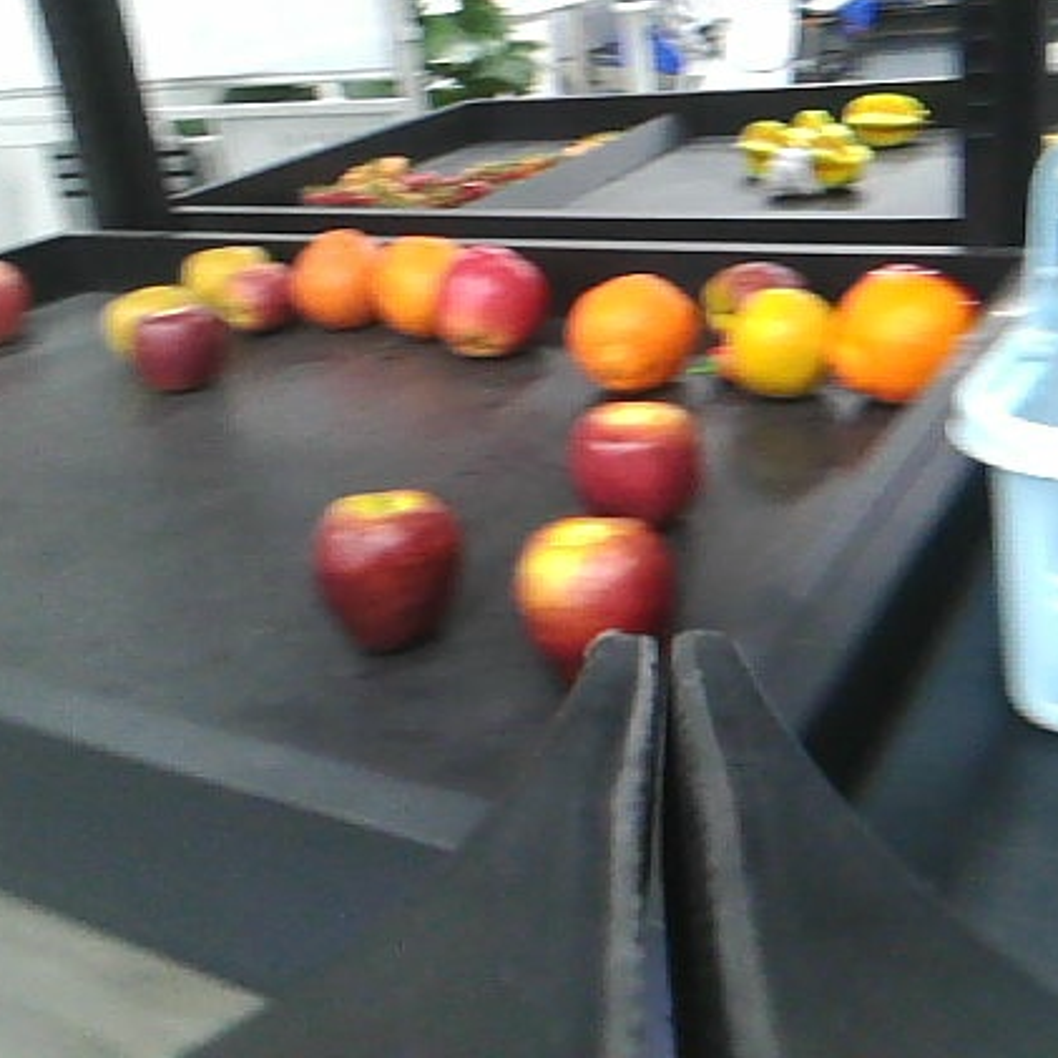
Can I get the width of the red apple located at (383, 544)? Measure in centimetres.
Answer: 7.1 centimetres
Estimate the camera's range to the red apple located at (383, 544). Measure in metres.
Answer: 0.631 metres
